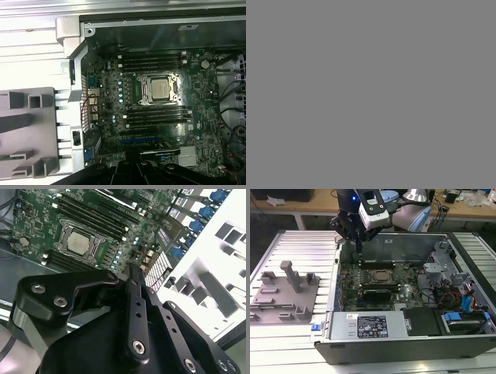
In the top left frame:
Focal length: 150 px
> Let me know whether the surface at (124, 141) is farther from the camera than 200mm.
Yes.
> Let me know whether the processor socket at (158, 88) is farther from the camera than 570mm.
No.
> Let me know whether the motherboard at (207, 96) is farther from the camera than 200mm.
Yes.
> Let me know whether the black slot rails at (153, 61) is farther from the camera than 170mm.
Yes.
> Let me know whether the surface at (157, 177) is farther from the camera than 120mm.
No.
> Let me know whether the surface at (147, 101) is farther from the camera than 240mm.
Yes.
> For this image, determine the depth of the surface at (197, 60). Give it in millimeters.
364
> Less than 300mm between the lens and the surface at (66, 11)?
No.
